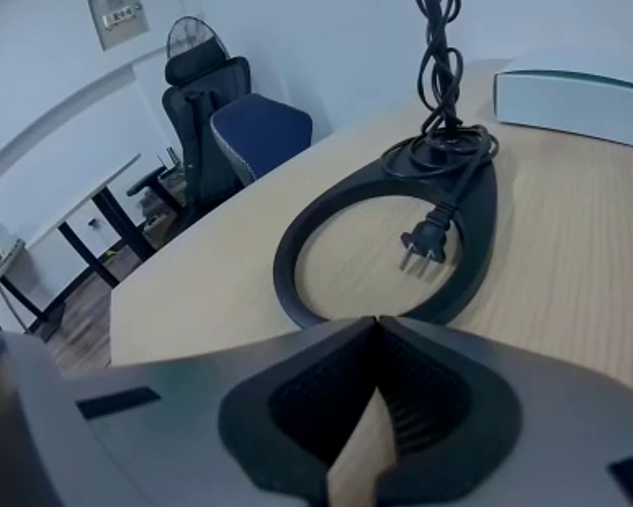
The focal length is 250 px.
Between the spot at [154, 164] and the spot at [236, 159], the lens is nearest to the spot at [236, 159].
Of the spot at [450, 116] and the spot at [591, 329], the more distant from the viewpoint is the spot at [450, 116].
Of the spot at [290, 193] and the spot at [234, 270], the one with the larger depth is the spot at [290, 193].
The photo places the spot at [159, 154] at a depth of 2173 mm.
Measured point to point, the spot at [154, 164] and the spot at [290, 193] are 2572 mm apart.
